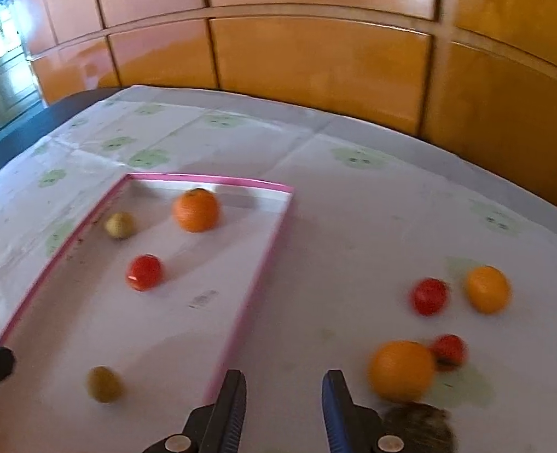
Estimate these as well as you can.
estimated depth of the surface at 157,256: 27.7 centimeters
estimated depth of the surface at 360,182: 34.1 centimeters
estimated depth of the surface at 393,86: 41.0 centimeters
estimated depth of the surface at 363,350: 20.8 centimeters
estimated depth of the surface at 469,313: 22.4 centimeters
